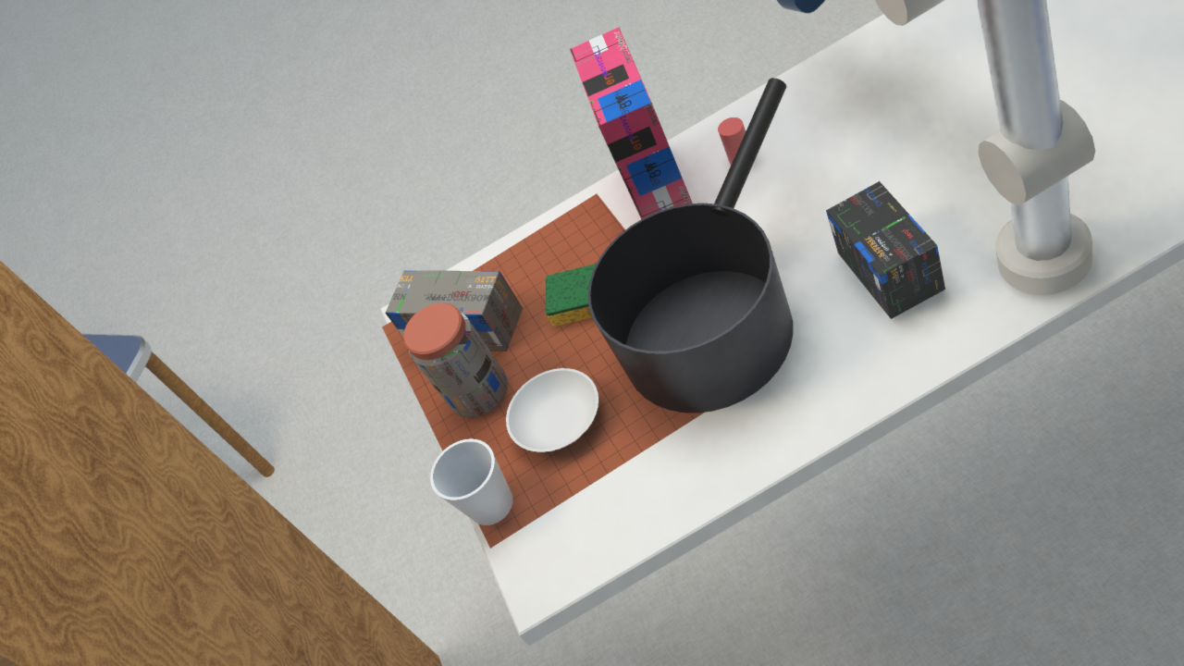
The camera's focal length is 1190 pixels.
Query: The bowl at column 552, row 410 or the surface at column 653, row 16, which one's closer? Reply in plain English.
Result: Looking at the surface at column 653, row 16 and the bowl at column 552, row 410, the camera sits closer to the bowl at column 552, row 410.
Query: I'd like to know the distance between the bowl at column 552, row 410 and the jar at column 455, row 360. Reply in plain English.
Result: The jar at column 455, row 360 lies at a distance from the bowl at column 552, row 410 of about 0.13 meters.
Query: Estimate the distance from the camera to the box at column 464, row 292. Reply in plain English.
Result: The distance between the lens and the box at column 464, row 292 is 1.39 meters.
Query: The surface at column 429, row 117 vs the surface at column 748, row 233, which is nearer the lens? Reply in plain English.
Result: Of the surface at column 429, row 117 and the surface at column 748, row 233, the lower depth value goes to the surface at column 748, row 233.
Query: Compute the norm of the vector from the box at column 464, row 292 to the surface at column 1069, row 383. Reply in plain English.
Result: The distance from the box at column 464, row 292 to the surface at column 1069, row 383 is 1.16 meters.
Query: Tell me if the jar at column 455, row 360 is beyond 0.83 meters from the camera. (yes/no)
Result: yes
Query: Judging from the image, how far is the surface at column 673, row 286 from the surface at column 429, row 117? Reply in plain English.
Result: The distance from the surface at column 673, row 286 to the surface at column 429, row 117 is 1.85 meters.
